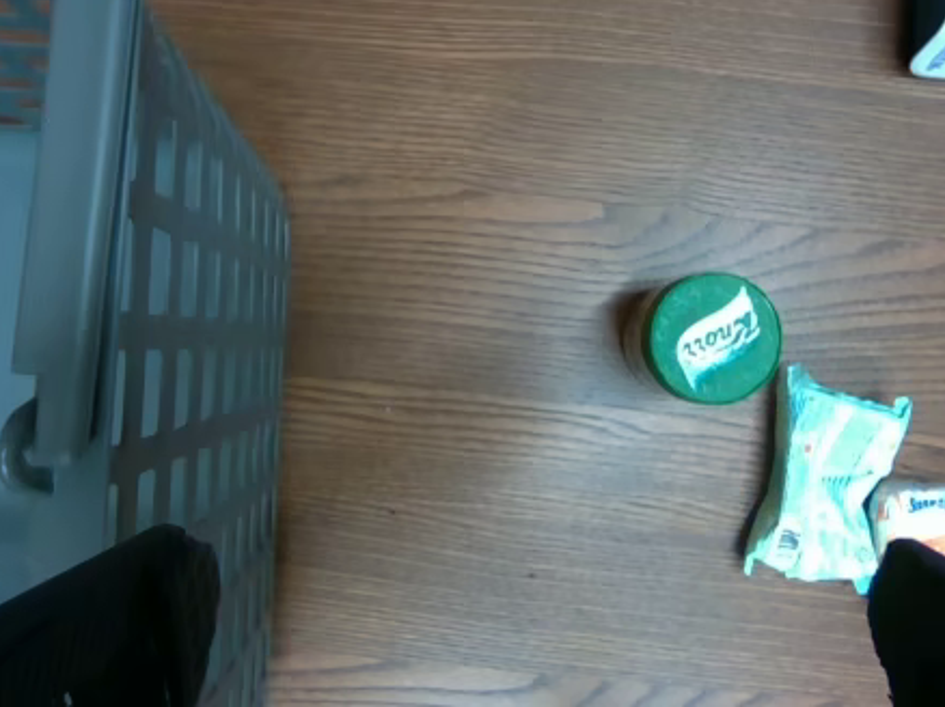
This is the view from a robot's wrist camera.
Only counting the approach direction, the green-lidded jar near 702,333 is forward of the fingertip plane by 0.228 meters.
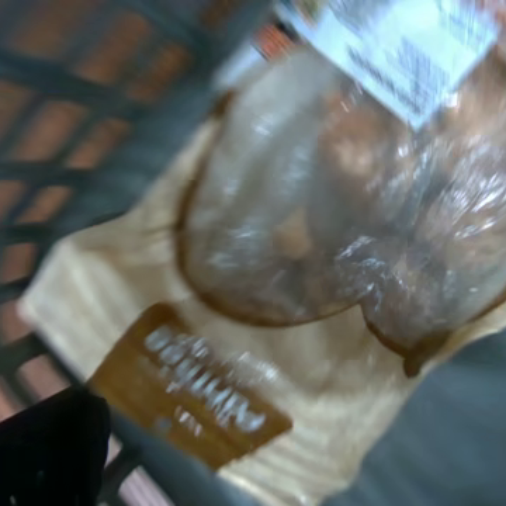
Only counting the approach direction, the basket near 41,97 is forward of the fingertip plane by 0.070 meters.
